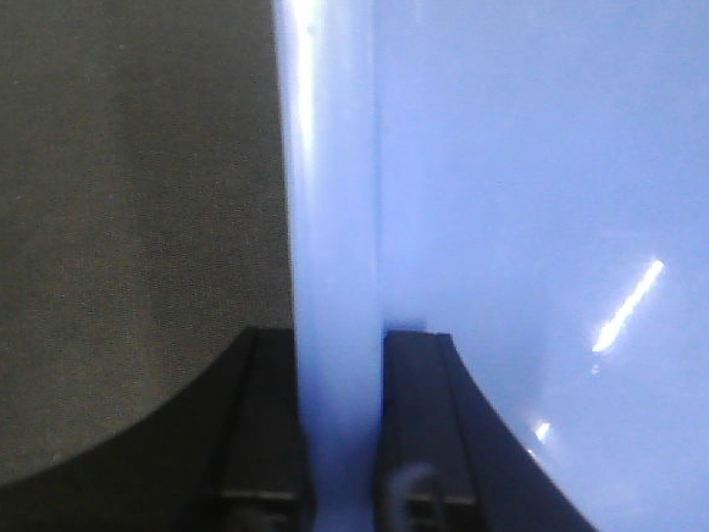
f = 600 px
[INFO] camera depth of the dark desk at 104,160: 35.6 cm
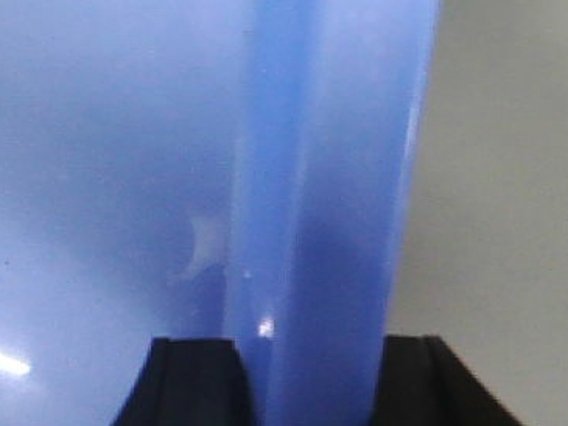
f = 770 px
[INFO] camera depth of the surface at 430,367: 10.0 cm
